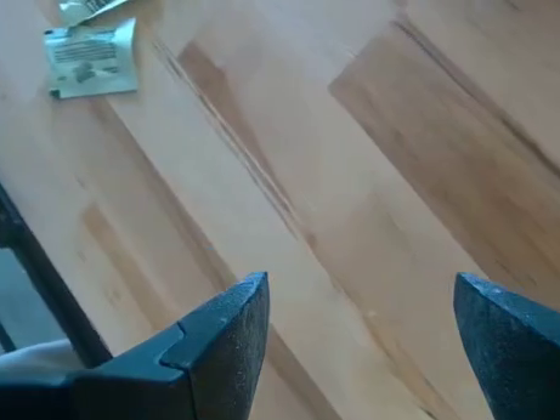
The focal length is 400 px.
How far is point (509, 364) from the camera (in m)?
0.080
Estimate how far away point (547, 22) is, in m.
0.132
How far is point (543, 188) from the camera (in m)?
0.138
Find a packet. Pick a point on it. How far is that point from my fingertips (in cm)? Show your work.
Where the fingertips would meet: pixel (366, 287), depth ≈ 10.9 cm
Packet: pixel (89, 54), depth ≈ 19.8 cm
Ahead = object depth - fingertip depth = 19.8 - 10.9 = 8.9 cm
Right of the fingertips ≈ -13.2 cm
Down from the fingertips ≈ -10.3 cm
Straight-line distance = √(ahead² + right² + down²) = √(8.9² + (-13.2)² + (-10.3)²) = 19.0 cm
